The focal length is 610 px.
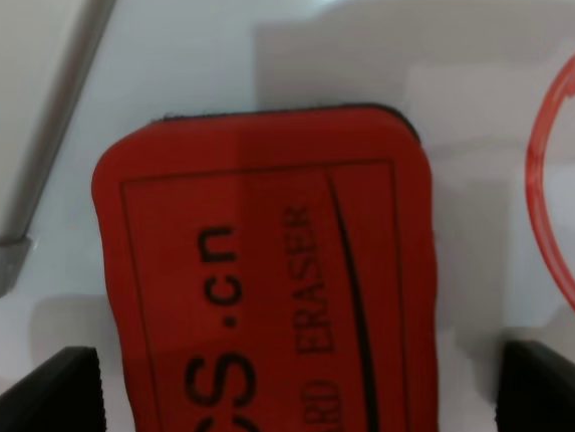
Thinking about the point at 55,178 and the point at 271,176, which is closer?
the point at 271,176

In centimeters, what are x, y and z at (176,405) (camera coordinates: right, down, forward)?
(-2.0, 3.4, 10.9)

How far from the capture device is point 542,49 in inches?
4.27

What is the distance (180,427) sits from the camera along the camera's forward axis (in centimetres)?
11.0

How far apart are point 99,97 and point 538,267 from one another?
0.297ft

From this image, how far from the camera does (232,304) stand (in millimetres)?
103

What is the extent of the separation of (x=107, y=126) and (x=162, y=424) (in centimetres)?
5.7

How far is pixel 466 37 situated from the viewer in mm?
109

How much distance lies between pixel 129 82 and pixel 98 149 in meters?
0.015

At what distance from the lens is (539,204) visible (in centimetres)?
11.6

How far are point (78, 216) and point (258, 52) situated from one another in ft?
0.161

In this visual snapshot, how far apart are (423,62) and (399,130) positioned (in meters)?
0.022

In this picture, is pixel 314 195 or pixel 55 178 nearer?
pixel 314 195

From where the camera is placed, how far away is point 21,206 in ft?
0.397

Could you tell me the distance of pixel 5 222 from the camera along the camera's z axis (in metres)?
0.121

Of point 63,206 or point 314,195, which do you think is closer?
point 314,195

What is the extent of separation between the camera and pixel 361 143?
95 millimetres

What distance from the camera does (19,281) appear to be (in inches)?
5.09

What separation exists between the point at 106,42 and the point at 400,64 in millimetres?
54

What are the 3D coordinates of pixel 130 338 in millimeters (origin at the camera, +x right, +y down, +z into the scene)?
(-27, 21, 106)

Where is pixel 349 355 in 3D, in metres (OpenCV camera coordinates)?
(0.011, 0.024, 0.104)
